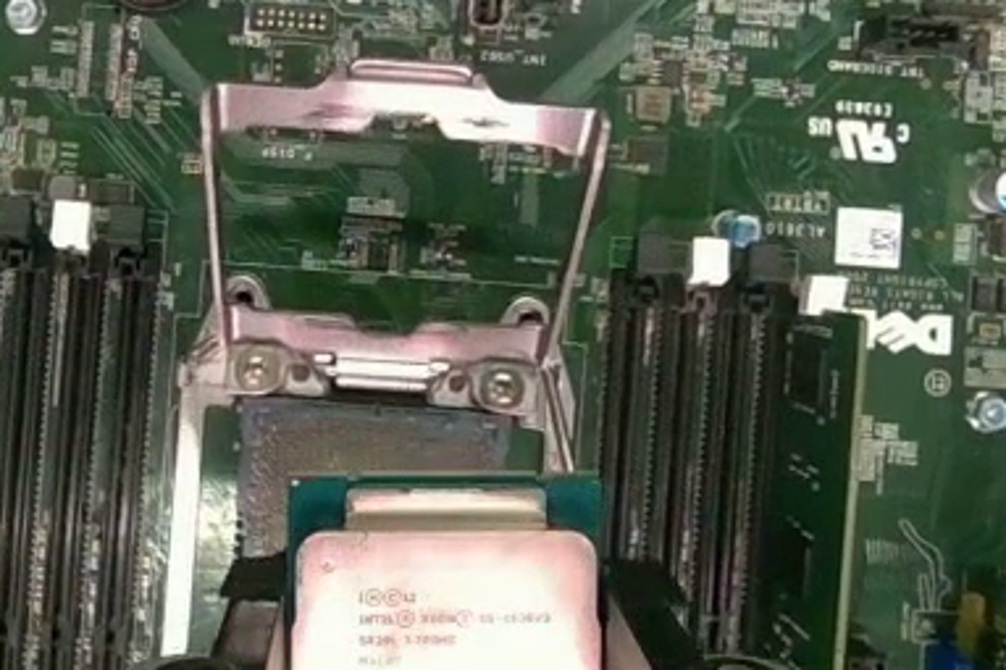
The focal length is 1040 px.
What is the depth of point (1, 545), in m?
0.20
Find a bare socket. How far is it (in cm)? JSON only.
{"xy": [340, 437], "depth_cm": 20.0}
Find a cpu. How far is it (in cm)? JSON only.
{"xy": [442, 645], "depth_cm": 14.1}
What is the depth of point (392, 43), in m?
0.20
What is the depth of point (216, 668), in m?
0.11
